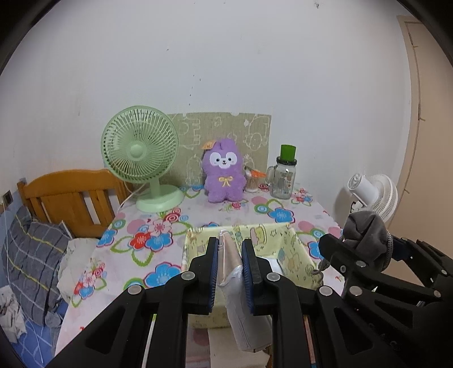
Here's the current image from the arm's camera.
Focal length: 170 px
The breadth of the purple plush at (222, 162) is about 0.125m.
